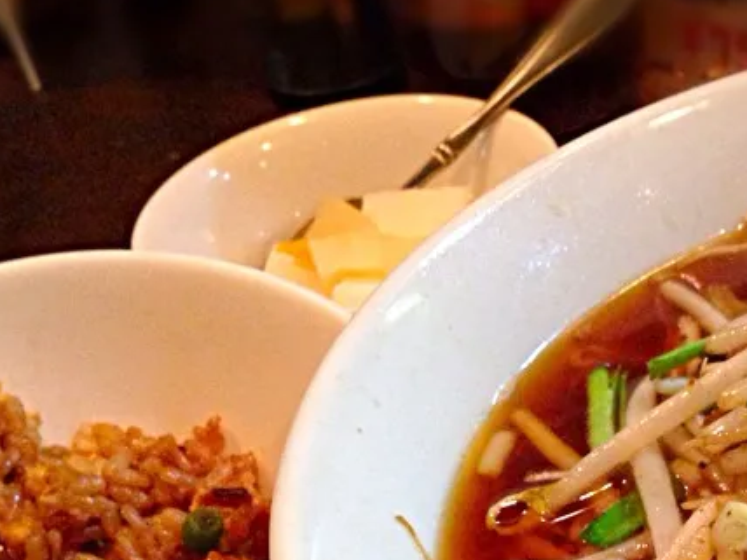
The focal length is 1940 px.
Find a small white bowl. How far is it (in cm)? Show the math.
Location: (320, 170)
Edge pixels: (135, 222), (529, 117)
Size in pixels = sqrt((529 - 135)^2 + (222 - 117)^2) = 408 px
Actual size ≈ 9.9 cm
Distance = focal length * actual size / size in pixels = 1940 * 9.9 / 408 = 47.1 cm
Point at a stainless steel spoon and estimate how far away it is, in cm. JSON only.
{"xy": [550, 51], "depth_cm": 45.9}
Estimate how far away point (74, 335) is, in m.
0.446
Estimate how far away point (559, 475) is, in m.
0.399
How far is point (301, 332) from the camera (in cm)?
44.0
